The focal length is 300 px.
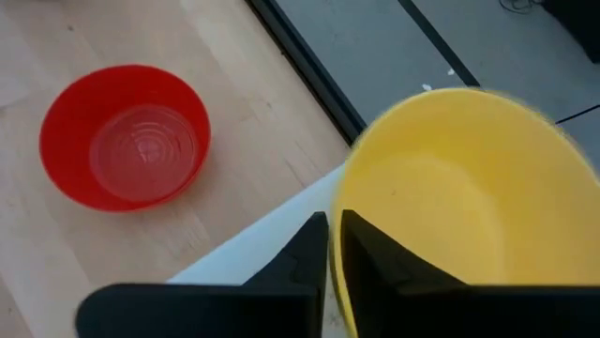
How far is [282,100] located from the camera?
30.7cm

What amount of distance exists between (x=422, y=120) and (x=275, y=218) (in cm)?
7.7

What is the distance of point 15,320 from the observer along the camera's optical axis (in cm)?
22.2

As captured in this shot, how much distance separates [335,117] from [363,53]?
1204 mm

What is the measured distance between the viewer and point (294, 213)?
14.3cm

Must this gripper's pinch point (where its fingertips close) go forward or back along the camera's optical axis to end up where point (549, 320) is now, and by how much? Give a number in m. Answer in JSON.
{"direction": "back", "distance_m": 0.074}

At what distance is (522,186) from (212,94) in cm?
25.9

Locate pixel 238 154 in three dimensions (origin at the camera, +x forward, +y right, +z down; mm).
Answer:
(285, -59, -15)

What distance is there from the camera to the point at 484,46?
5.016 feet

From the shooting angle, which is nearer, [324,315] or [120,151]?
[324,315]

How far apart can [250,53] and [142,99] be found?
116 mm

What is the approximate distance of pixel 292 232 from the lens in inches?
5.53

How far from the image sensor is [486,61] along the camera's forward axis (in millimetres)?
1505

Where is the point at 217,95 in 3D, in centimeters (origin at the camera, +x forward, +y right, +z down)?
(29.6, -8.3, -7.4)

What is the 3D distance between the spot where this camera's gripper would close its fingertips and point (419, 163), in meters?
0.059

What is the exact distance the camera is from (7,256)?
231 millimetres

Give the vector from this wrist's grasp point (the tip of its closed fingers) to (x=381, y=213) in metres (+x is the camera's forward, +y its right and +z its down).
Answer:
(0.026, 0.025, 0.001)

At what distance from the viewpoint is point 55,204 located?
24.6cm

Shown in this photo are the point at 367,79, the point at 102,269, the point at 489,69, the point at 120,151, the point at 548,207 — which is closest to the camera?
the point at 548,207

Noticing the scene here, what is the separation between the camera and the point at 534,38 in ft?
5.293

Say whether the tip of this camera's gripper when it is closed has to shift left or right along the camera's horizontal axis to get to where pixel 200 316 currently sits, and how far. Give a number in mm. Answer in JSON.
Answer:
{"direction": "left", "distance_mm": 23}

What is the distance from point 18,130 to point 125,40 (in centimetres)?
12.2

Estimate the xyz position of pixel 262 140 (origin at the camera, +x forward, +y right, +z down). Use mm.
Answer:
(293, -38, -29)

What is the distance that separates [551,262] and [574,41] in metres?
2.209

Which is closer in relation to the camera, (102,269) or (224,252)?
(224,252)

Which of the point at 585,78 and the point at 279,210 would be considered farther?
the point at 585,78

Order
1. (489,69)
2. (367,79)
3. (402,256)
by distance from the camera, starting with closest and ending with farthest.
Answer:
(402,256) < (367,79) < (489,69)
